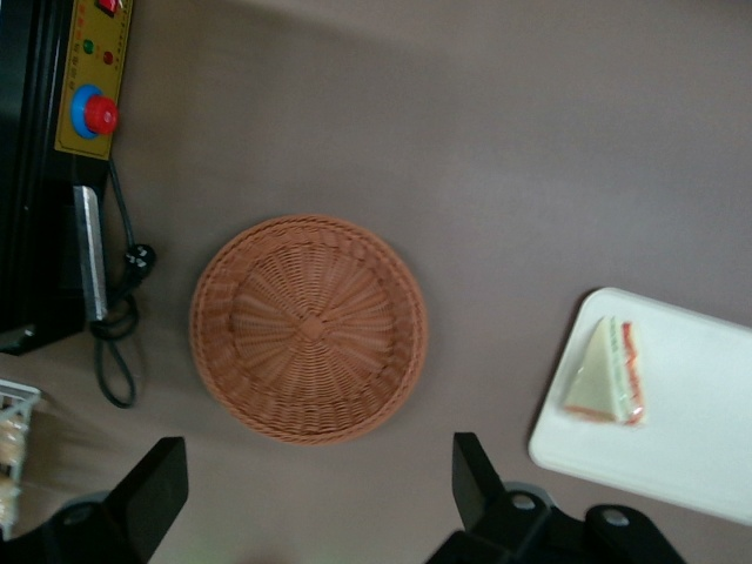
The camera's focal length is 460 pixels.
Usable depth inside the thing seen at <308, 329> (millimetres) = 43
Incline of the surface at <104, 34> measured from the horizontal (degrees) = 90
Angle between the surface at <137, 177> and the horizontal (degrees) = 0
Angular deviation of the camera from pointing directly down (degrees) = 9
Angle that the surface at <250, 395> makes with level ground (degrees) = 47
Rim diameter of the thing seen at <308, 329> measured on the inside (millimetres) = 278
